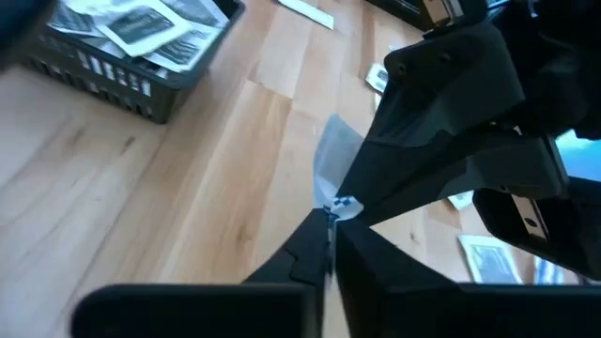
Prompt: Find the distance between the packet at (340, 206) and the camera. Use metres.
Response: 0.120 metres.

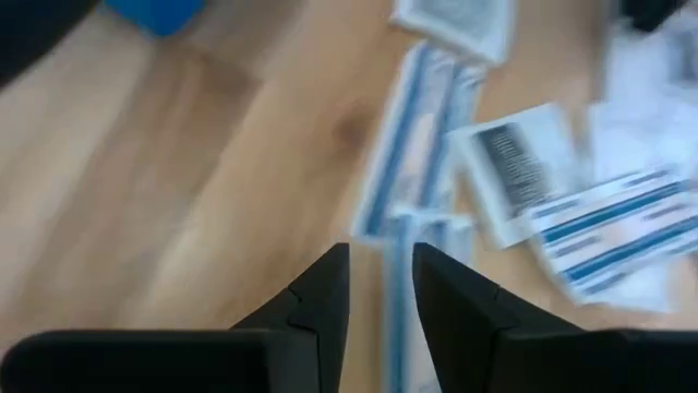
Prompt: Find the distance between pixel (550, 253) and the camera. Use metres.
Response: 0.122 metres.

